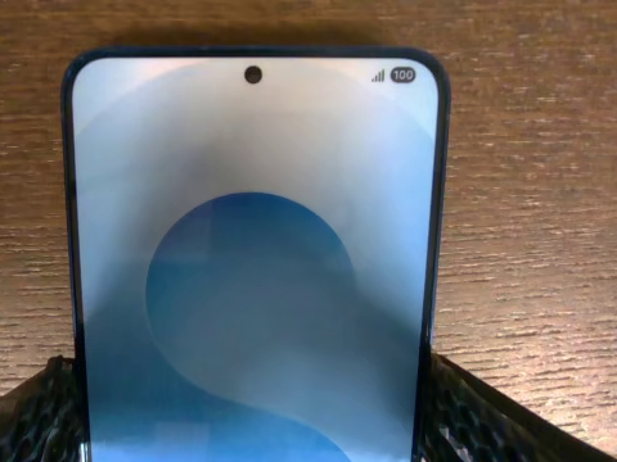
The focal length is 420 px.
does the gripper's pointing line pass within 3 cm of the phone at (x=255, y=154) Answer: no
